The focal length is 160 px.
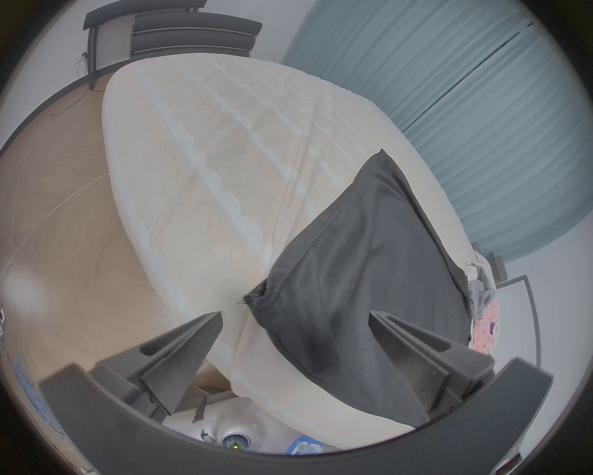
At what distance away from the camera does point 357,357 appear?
0.117 m

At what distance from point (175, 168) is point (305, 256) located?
139 millimetres

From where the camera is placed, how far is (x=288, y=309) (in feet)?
0.365

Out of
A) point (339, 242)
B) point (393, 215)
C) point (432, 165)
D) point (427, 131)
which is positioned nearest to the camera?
point (339, 242)

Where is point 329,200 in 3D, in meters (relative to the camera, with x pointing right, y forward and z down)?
(0.039, 0.184, -0.043)

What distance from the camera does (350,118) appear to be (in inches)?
14.61

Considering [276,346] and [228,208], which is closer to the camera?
[276,346]

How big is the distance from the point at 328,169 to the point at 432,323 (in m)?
0.299

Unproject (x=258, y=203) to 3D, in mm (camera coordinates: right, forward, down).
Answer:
(-33, 139, -30)

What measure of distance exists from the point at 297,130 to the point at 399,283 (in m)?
0.259

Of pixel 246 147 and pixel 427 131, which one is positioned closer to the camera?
pixel 246 147

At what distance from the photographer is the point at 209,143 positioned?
0.447ft

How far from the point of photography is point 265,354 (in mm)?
96

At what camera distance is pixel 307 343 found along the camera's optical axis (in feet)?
0.347

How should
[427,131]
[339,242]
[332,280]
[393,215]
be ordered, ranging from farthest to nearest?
[427,131] > [393,215] > [339,242] > [332,280]

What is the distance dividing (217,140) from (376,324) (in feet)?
0.682

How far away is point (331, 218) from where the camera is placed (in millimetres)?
169

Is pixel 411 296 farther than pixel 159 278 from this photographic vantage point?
Yes

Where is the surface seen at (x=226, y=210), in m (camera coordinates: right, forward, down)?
(-0.057, 0.123, -0.022)

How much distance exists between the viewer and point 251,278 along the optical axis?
114 mm

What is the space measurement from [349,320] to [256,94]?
348mm

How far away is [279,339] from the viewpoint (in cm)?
10.0

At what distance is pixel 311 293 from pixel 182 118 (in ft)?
0.741
